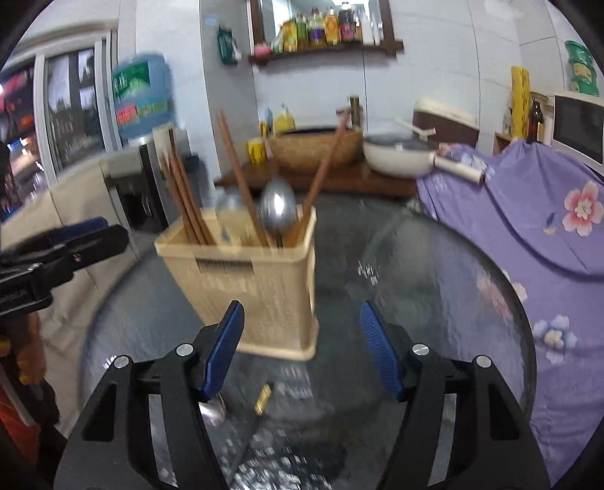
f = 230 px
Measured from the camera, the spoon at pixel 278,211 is 21.1 centimeters away.
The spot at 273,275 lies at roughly 17.2 centimeters from the camera.
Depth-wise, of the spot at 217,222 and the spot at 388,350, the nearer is the spot at 388,350.
